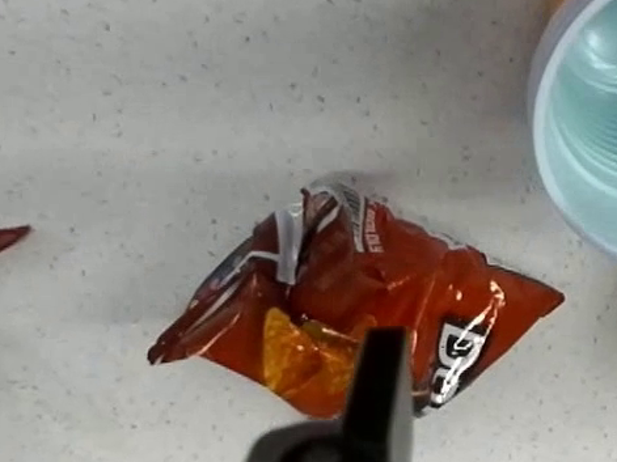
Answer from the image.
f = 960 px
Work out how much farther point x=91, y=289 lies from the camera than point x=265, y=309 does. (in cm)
8.9
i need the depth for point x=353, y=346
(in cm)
37.8
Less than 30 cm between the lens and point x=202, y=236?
No.
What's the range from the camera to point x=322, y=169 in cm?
41.8
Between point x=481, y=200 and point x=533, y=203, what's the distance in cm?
2.3
